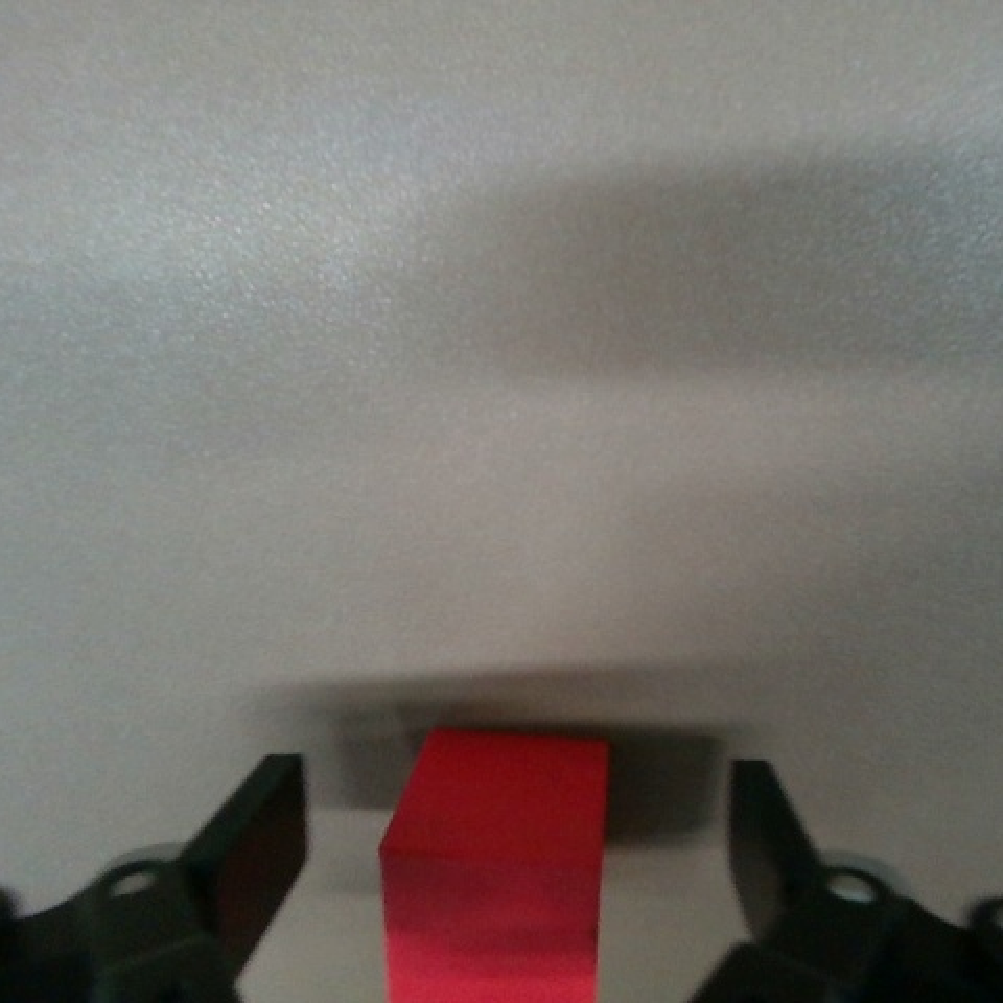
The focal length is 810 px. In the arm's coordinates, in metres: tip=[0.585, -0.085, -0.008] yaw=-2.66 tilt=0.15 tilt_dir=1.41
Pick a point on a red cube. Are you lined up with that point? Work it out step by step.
Red cube: at (494, 864)
Where the gripper would land: (515, 816)
Offset right in the picture: about 0.004 m
Offset up in the picture: about 0.021 m (measured in the arm's xy plane; from this camera angle, the point appears below the landing spot)
Picture right, in the arm's axes = (cos(yaw), sin(yaw)) = (cos(-2.66), sin(-2.66)) = (-0.886, -0.463)
Picture up, in the arm's axes = (-sin(yaw), cos(yaw)) = (0.463, -0.886)
Move = offset right * picture right + offset up * picture up = 0.004 * (-0.886, -0.463) + 0.021 * (0.463, -0.886) = (0.006, -0.020) m
New position = tip + move = (0.585, -0.085) + (0.006, -0.020) = (0.591, -0.105) m
Length of the move = sqrt(0.006^2 + (-0.020)^2) = 0.021 m
Lined up (within 0.02 m)? 0.021 >= 0.02, so no
